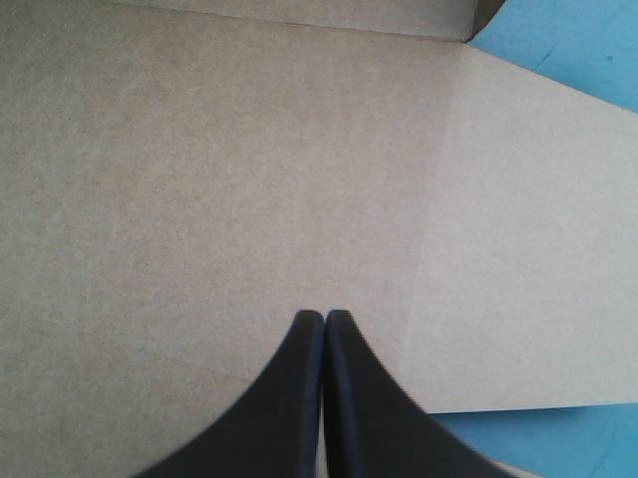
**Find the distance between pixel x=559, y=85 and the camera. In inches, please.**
The camera is 11.2 inches from pixel x=559, y=85.

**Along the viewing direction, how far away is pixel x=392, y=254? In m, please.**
0.237 metres.

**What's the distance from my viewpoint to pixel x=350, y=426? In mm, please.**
Pixel x=350, y=426 sits about 72 millimetres away.

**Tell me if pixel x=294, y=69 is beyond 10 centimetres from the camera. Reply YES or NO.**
YES

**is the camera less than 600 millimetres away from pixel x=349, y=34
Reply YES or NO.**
YES

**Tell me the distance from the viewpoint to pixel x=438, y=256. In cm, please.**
23.7 centimetres from the camera.

